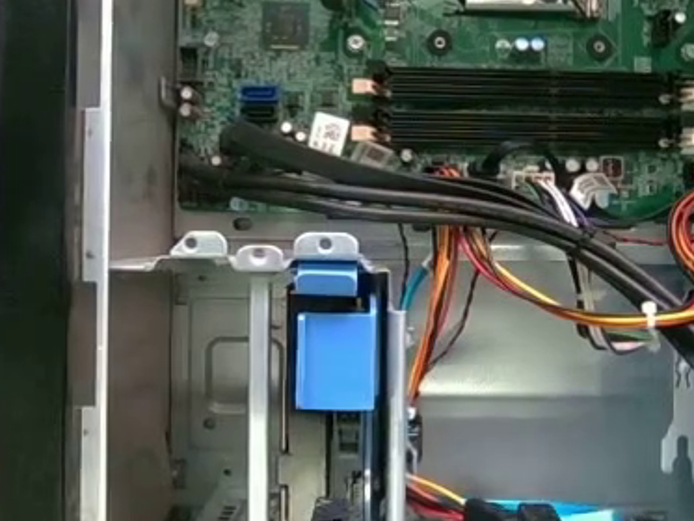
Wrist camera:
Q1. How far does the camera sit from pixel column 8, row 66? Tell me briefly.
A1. It's about 7.3 inches away.

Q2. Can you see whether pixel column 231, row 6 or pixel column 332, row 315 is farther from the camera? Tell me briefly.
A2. Pixel column 231, row 6 is further away.

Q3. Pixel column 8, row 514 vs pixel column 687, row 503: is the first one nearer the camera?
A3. yep

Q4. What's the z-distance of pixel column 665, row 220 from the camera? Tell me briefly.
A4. 13.3 inches, roughly.

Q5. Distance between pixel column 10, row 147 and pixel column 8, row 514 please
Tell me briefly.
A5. Close to 3.6 inches.

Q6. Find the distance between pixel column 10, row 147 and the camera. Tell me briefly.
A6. Maybe 7.3 inches.

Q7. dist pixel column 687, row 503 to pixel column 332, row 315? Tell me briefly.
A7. roughly 9.8 inches

